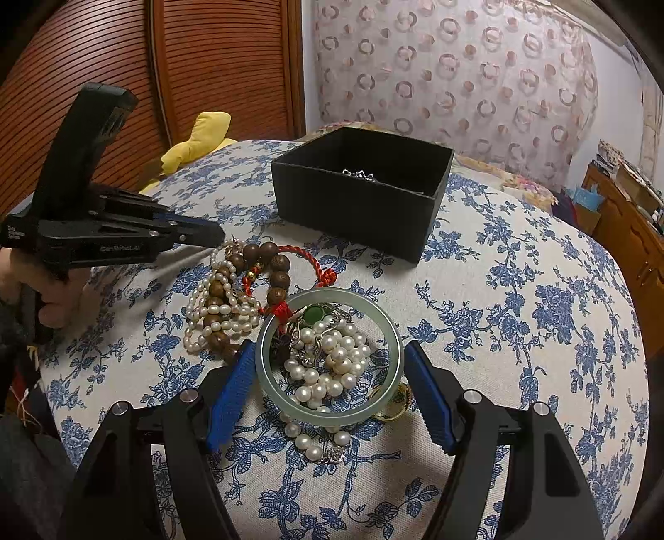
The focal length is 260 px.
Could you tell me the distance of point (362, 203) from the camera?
0.17 m

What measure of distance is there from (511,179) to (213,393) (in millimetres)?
1404

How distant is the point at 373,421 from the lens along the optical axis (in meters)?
0.11

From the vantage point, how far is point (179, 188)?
11.80 inches

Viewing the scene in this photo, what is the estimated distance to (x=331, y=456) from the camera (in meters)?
0.10

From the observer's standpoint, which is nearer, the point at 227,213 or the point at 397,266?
the point at 397,266

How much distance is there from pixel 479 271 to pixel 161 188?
0.42 meters

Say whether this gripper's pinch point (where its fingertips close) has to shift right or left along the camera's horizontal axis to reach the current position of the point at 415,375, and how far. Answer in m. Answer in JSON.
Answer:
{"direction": "right", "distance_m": 0.034}

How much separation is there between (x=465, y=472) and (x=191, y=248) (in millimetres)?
240

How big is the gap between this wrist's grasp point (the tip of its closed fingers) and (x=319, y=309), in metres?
0.02

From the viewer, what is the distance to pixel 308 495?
3.41 inches

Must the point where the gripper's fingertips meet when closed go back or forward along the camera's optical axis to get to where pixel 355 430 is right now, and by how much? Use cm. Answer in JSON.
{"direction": "back", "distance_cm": 2.0}

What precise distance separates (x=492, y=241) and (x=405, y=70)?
201.2 cm

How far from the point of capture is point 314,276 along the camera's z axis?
0.586 ft

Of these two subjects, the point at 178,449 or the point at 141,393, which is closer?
the point at 178,449

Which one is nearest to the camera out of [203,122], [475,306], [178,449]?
[178,449]

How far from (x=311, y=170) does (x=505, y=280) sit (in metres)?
0.17

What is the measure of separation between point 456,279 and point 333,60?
2.30m

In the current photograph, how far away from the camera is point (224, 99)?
0.78 meters

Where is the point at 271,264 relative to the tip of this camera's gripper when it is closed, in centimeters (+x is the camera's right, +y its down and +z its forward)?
(-4.2, -4.7, 4.2)

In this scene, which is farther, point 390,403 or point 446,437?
point 390,403

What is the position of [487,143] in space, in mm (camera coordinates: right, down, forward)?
(1211, -1050, 1492)

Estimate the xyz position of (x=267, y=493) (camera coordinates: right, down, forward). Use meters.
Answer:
(-0.030, 0.100, 0.086)

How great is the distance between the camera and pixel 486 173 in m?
1.00

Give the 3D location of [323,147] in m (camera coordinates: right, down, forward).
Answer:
(-0.007, -0.136, 0.237)

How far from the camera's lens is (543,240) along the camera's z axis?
0.680 feet

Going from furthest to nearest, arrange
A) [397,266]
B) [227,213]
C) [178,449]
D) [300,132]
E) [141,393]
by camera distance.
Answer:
[300,132] > [227,213] > [397,266] > [141,393] > [178,449]
